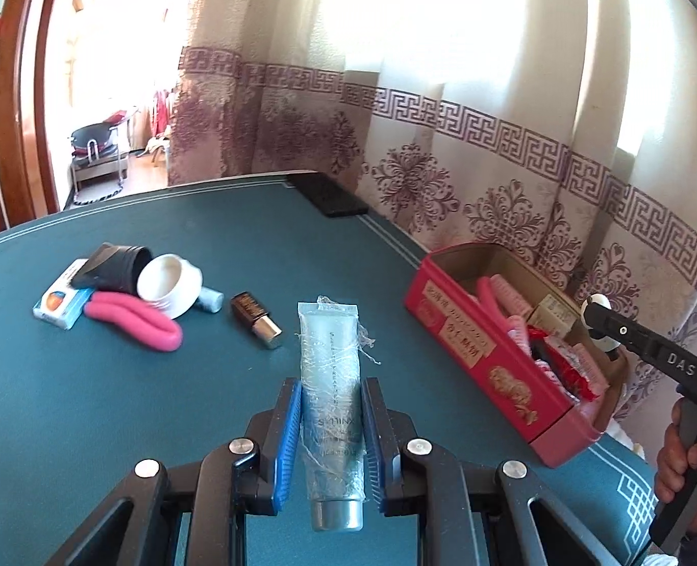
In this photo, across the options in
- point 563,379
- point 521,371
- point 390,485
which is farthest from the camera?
point 563,379

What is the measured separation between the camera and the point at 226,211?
1.396 feet

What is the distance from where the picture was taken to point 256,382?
225 mm

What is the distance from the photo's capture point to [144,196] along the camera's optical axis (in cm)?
42.7

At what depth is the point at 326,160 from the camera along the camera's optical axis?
0.652 m

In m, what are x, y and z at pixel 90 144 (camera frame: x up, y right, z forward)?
(1.307, -2.265, 1.882)

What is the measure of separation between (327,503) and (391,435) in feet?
0.116

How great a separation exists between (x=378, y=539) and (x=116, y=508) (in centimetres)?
16.7

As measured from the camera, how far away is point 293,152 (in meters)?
0.597

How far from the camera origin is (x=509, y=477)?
0.195 feet

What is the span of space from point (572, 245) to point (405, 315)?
0.229 m

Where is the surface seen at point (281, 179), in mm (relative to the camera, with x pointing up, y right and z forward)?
(194, -122, 554)

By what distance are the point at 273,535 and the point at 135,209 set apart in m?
0.464

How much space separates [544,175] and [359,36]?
0.463 meters

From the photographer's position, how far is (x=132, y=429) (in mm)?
165

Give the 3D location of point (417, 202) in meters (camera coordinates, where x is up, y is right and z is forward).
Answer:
(0.124, 0.105, 0.460)

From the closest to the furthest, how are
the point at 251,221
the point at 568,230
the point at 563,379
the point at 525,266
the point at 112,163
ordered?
the point at 563,379 < the point at 568,230 < the point at 525,266 < the point at 251,221 < the point at 112,163

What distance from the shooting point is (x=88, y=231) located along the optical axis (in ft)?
1.071

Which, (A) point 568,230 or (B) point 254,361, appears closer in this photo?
(B) point 254,361

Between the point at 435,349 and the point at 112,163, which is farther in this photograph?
the point at 112,163

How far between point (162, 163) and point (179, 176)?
10.820ft

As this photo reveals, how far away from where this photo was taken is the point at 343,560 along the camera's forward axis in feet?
0.432

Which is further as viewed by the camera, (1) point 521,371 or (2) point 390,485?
(1) point 521,371
